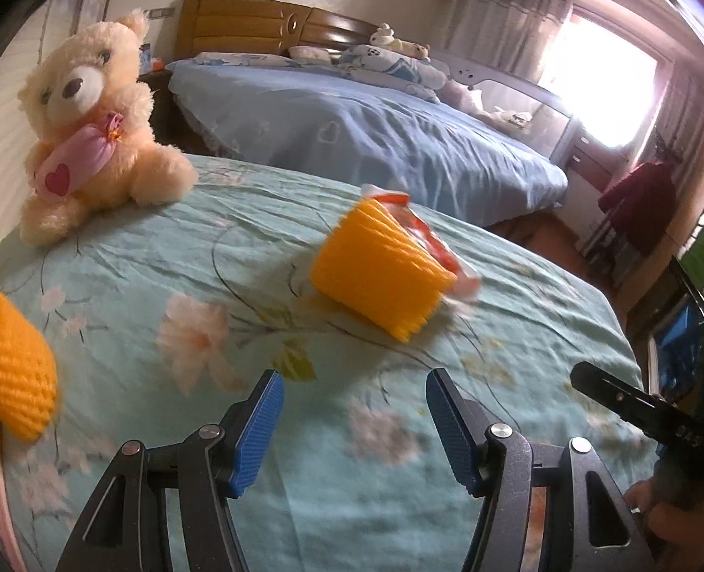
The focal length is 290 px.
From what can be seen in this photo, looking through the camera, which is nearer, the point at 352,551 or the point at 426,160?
the point at 352,551

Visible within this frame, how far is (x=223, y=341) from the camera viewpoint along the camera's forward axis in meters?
0.16

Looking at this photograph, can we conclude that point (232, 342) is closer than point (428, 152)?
Yes

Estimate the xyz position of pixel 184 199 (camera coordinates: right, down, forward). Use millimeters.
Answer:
(-163, -86, 247)

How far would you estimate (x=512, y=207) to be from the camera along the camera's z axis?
772 mm

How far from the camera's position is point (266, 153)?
16.63 inches

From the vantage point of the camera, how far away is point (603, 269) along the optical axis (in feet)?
5.76

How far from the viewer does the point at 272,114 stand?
429 mm

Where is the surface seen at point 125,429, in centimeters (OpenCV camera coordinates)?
(-11.8, 7.1, 10.4)

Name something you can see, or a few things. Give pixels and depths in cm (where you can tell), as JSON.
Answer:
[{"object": "cream teddy bear", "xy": [92, 120]}, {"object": "teal flowered bedspread", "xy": [515, 308], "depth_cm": 24.8}]

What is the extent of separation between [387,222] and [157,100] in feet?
5.48

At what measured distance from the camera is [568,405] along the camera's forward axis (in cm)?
17.9

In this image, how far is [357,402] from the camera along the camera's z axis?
0.502 feet

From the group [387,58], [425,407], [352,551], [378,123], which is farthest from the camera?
[387,58]

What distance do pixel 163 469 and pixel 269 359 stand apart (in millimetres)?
101

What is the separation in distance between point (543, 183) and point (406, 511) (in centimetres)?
124.0

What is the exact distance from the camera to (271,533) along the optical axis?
9.3 cm

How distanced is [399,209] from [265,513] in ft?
0.69
